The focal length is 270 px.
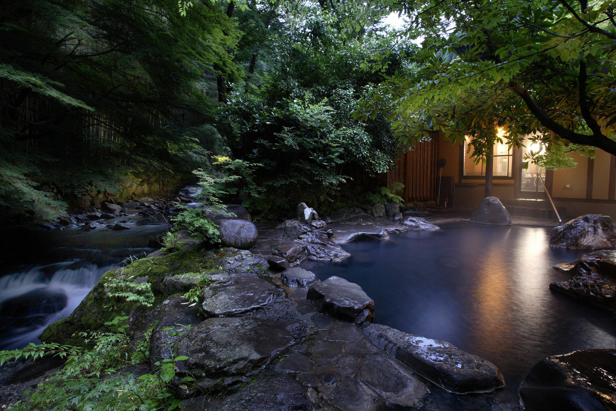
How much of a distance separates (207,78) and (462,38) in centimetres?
1601

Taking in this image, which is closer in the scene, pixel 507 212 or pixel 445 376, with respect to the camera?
pixel 445 376

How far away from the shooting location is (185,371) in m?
1.88

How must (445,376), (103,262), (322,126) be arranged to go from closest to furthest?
(445,376), (103,262), (322,126)

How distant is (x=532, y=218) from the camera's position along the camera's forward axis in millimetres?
9878

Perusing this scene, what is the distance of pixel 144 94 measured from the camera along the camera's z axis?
639 cm

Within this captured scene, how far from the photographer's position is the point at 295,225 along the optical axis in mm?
6606

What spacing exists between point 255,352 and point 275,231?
15.8ft

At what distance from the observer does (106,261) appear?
5.36 meters

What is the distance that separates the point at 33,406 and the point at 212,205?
9.68ft

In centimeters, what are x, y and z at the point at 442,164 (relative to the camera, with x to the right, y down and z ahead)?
(624, -189, 1232)

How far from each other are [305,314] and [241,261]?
5.36 ft

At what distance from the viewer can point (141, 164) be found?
6434mm

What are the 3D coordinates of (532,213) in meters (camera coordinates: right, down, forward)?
(8.62, 0.31, 10.18)

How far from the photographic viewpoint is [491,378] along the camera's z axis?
204 centimetres

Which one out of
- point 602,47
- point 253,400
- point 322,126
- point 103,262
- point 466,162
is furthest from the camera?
point 466,162

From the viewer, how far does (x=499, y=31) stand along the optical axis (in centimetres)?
151

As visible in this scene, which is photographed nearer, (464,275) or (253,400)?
(253,400)

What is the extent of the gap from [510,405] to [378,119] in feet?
26.4

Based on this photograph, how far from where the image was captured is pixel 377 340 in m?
2.64

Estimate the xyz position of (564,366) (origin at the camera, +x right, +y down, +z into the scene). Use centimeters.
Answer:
(178, 111, 185)

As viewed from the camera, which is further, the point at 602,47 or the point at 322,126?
the point at 322,126

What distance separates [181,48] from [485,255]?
26.1ft
